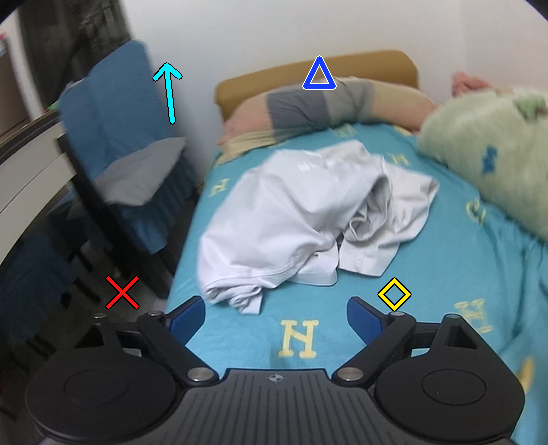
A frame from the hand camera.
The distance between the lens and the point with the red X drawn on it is 0.974 metres.
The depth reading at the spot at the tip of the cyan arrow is 0.887 metres.
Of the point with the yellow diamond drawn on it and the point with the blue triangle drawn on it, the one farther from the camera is the point with the blue triangle drawn on it.
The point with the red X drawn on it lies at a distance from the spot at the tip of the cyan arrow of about 1.053 metres.
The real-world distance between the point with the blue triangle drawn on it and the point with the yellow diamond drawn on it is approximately 0.894 metres.
